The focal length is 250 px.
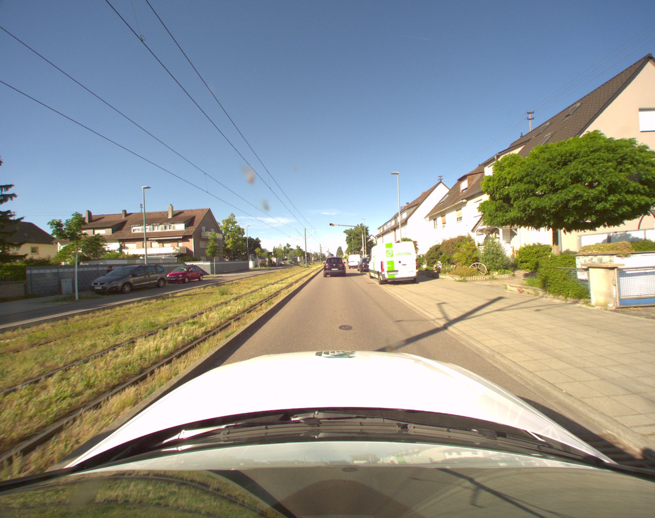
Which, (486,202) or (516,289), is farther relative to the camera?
(486,202)

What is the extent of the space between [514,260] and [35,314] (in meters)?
22.7

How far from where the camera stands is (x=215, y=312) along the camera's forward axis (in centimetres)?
742

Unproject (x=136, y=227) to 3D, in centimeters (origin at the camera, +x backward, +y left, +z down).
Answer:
(-4211, 3356, -509)

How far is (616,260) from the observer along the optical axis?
5707 millimetres

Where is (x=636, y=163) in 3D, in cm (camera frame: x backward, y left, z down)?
(-581, -722, -220)

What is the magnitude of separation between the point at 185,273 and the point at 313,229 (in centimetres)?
2618

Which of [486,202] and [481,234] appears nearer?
[486,202]

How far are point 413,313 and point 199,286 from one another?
1591 cm

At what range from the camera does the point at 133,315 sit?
25.7 feet

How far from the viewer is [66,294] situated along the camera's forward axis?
15.2 meters

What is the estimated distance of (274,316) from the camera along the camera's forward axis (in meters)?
6.63

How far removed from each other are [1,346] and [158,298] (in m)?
6.64

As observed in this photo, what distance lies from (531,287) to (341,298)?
19.9 ft

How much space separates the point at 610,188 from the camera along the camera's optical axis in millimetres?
6103

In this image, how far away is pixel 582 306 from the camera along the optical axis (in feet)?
19.3

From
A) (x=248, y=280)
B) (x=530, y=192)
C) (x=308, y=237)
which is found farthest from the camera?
(x=308, y=237)

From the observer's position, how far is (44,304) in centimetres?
1166

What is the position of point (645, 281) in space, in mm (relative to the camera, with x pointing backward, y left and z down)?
(-5660, -7226, 542)

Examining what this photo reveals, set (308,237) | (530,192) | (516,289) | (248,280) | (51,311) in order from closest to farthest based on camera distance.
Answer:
(530,192), (516,289), (51,311), (248,280), (308,237)

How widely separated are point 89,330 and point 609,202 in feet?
43.7

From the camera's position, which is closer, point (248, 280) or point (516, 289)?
point (516, 289)

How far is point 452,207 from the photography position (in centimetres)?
2458
